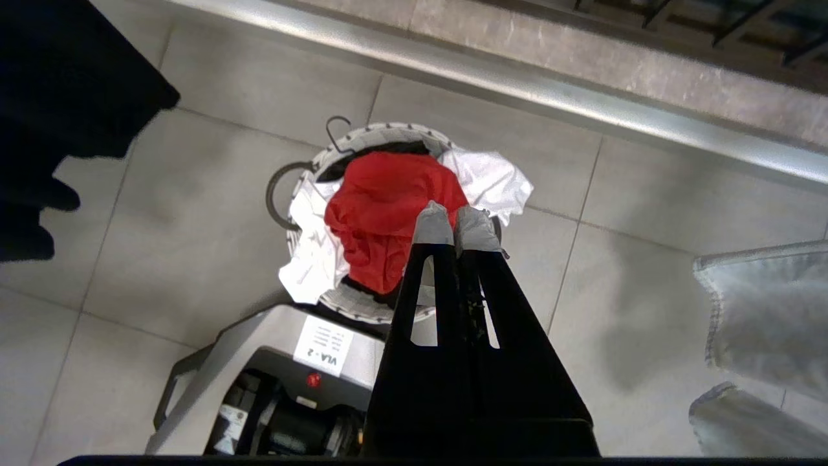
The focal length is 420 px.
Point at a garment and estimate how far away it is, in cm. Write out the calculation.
Location: (392, 182)
Edges: (345, 254), (434, 159)
Apparent size = √((434 - 345)² + (254 - 159)²) = 130 px
Physical size ≈ 21.8 cm
Depth = focal length × physical size / apparent size = 420 × 21.8 / 130 = 70.4 cm
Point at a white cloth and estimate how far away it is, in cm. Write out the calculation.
Location: (495, 185)
Edges: (455, 148), (520, 213)
Apparent size = √((520 - 455)² + (213 - 148)²) = 92 px
Physical size ≈ 16.1 cm
Depth = focal length × physical size / apparent size = 420 × 16.1 / 92 = 73.5 cm
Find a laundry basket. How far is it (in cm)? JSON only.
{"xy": [346, 299], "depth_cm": 78.1}
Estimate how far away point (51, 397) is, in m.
1.108
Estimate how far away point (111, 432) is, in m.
1.096
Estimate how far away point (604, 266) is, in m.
1.066
